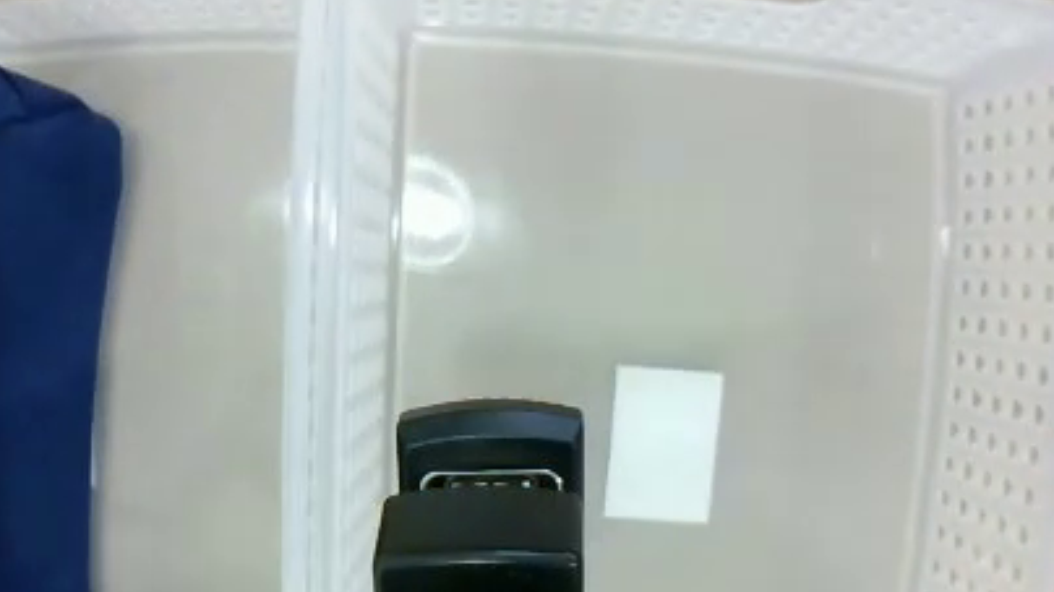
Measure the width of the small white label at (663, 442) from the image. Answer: About 4 centimetres
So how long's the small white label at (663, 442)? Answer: About 5 centimetres
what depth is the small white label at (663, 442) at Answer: About 31 centimetres
